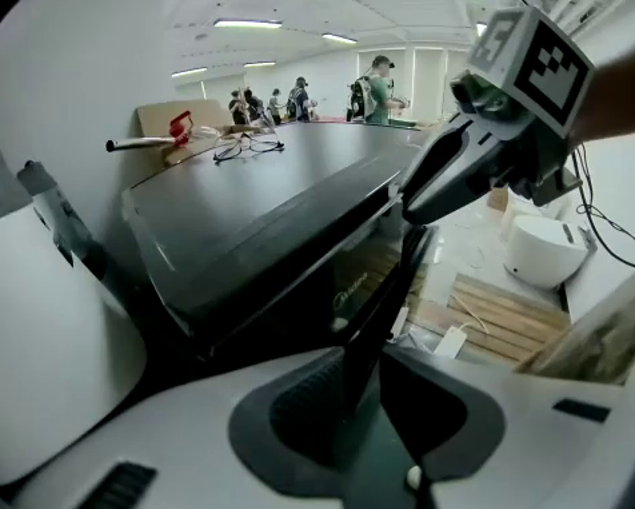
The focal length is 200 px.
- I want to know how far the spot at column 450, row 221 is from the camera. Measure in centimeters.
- 188.5 centimeters
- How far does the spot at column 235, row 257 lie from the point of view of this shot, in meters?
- 0.139 meters
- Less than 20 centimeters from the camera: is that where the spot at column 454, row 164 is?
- yes
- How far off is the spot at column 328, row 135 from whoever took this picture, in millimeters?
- 426 millimeters
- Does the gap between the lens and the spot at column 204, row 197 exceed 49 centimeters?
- no
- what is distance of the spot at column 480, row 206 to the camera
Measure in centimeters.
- 203.6 centimeters
